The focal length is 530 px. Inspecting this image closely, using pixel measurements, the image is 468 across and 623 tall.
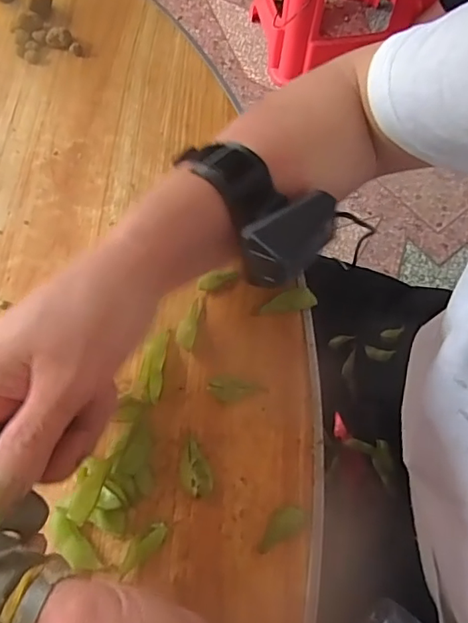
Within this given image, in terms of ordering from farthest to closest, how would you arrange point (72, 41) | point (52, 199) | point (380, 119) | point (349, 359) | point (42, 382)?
point (349, 359) > point (72, 41) > point (52, 199) > point (380, 119) > point (42, 382)

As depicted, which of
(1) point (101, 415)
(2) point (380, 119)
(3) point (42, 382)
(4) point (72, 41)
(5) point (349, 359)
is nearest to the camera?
(3) point (42, 382)

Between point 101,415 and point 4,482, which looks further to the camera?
point 101,415

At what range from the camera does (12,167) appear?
0.384 meters

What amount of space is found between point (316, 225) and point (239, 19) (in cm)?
142.6

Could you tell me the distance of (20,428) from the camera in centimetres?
22.8

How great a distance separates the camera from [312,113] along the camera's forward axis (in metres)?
0.322

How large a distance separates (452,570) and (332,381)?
0.233m

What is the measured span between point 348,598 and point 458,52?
0.442 metres

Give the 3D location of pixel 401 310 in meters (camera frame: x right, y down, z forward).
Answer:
(0.175, -0.003, 0.559)

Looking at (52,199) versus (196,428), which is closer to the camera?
(196,428)

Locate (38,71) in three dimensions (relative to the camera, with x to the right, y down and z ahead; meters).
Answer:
(-0.165, -0.202, 0.424)

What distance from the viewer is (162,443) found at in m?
0.313

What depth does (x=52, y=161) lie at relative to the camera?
15.26 inches

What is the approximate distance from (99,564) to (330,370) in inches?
13.48

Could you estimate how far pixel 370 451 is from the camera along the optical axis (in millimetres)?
532

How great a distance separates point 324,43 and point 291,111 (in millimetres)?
1108

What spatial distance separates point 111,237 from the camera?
0.259 metres

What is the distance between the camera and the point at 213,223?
28.2cm

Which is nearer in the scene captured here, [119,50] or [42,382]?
[42,382]

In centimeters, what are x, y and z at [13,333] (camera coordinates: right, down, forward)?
(-9.4, 0.8, 23.0)

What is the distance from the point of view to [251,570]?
29.0cm

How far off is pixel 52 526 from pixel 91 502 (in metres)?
0.026
